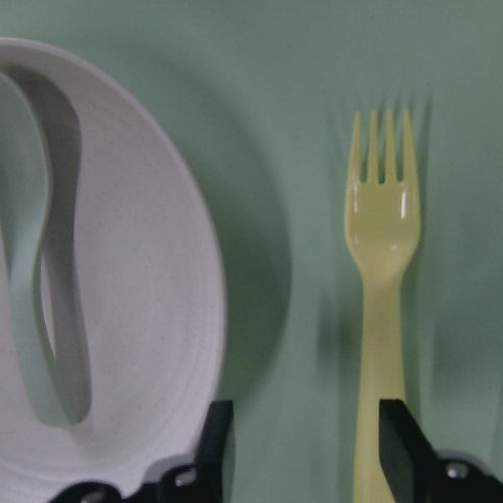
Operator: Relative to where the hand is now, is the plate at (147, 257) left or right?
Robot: Left.
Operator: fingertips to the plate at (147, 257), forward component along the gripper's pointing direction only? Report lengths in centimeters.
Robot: Around 4.2 cm.
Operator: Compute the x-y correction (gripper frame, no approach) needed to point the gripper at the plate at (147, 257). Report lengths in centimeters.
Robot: 6.2 cm left, 5.2 cm up.
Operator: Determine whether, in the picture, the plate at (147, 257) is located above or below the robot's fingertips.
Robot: Above.
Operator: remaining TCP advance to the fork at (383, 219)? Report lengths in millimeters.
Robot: Around 19 mm.
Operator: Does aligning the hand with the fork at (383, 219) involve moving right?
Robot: Yes.
